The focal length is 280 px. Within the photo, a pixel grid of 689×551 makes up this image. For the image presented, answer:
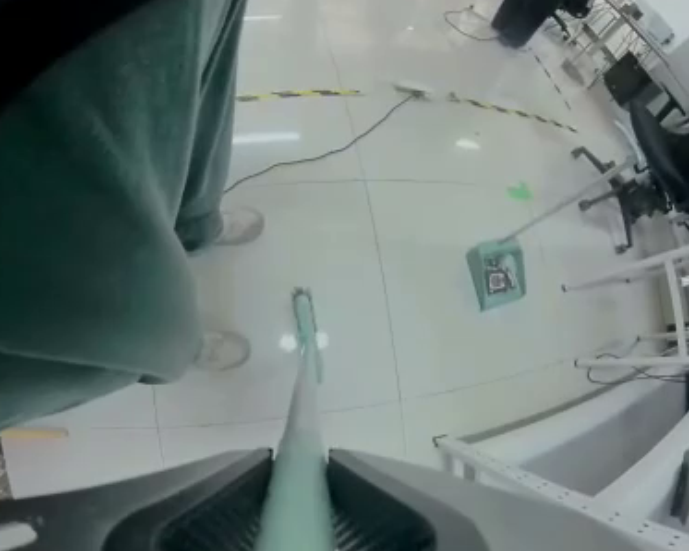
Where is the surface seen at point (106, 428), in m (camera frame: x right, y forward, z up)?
(-0.782, 0.631, -0.486)

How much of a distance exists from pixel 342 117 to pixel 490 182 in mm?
700

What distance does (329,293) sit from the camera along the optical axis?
919mm

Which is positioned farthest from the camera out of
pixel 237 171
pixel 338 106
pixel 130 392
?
pixel 338 106

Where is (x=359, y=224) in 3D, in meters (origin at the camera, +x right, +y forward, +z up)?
(0.054, 1.012, 0.182)

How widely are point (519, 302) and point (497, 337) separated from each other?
19.4 centimetres

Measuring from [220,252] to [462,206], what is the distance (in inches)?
37.56

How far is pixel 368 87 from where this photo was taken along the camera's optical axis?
123.5 centimetres

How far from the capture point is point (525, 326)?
1.054 m

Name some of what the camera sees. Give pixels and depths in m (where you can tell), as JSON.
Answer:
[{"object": "pale green broom handle", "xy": [290, 424]}, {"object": "dustpan", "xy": [497, 272], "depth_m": 1.058}]

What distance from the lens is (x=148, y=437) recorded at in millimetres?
661

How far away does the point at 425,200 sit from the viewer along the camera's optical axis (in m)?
1.104

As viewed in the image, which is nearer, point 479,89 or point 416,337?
point 416,337

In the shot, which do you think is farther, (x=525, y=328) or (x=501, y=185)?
(x=501, y=185)

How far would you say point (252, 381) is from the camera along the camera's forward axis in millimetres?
788

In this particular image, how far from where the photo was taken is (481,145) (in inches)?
50.40

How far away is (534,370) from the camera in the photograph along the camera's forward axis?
3.320 ft

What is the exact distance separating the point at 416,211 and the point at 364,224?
221 mm
